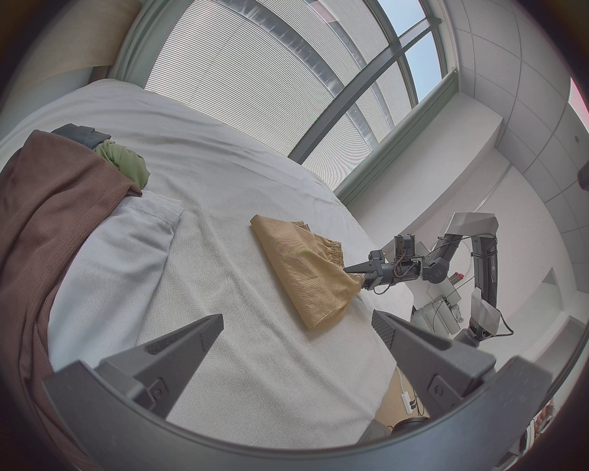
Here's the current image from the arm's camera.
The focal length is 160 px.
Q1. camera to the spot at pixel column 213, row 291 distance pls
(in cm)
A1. 20

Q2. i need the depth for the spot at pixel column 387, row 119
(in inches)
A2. 56

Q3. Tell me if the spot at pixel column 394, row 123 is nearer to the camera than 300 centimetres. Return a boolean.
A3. True

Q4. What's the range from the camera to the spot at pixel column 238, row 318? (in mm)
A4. 196

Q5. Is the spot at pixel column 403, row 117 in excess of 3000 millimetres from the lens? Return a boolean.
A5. False

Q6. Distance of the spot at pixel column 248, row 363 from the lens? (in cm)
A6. 16

